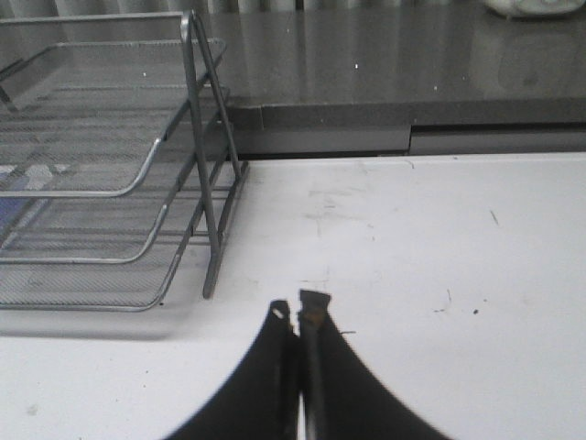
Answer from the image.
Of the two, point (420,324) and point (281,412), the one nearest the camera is point (281,412).
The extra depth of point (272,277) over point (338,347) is 424 mm.
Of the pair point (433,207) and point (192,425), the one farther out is point (433,207).
